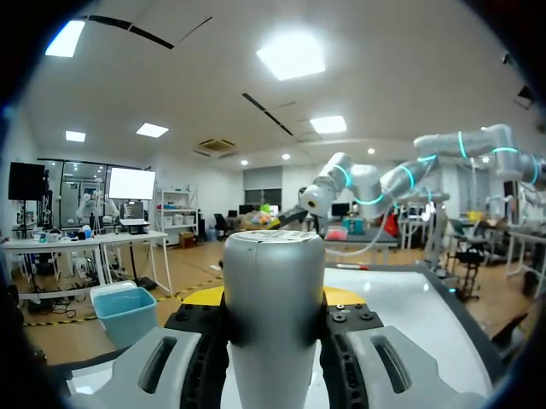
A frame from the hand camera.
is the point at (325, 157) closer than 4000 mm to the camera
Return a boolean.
false
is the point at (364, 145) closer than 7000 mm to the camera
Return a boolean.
true
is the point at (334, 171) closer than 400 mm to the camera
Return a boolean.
false
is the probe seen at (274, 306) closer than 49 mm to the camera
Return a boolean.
false
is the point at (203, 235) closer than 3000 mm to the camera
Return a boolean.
false
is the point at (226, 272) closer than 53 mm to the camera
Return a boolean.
false
